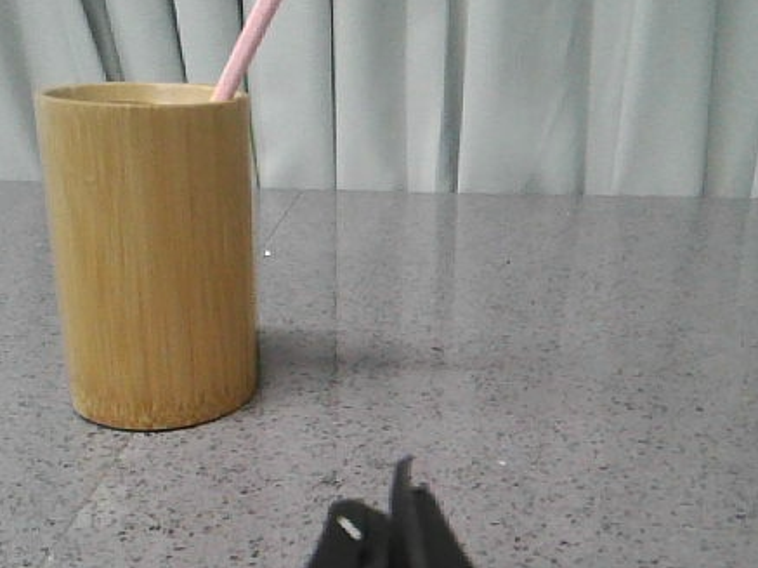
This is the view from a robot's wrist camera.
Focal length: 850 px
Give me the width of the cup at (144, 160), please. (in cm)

7.7 centimeters

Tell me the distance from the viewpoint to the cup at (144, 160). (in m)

0.312 meters

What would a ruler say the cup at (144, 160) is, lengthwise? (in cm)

15.0 centimeters

